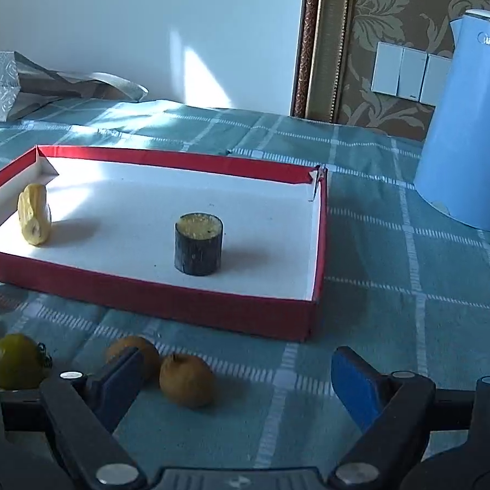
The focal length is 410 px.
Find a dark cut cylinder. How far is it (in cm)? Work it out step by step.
Position in the image: (198, 243)
Endpoints: (198, 213), (198, 276)
Size in the image = 276 − 213 = 63 px
Real size ≈ 4.6 cm
Distance from the camera = focal length × real size / size in the image = 410 × 4.6 / 63 = 29.9 cm
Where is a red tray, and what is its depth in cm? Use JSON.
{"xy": [155, 294], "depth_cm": 24.9}
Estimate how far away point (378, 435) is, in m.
0.07
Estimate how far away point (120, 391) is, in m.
0.11
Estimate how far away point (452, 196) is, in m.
0.40
